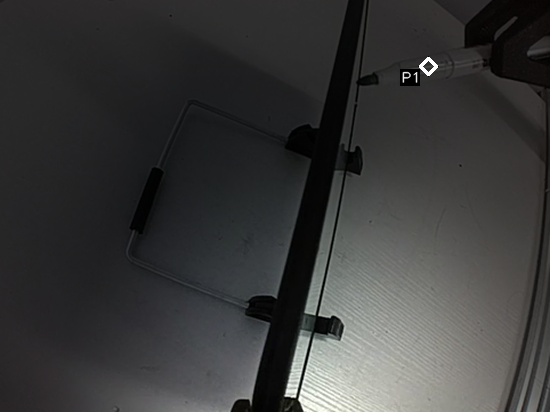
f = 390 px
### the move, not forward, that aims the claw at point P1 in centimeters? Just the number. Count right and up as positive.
(5.2, 8.2)

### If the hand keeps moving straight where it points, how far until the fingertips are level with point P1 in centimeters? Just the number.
6.3

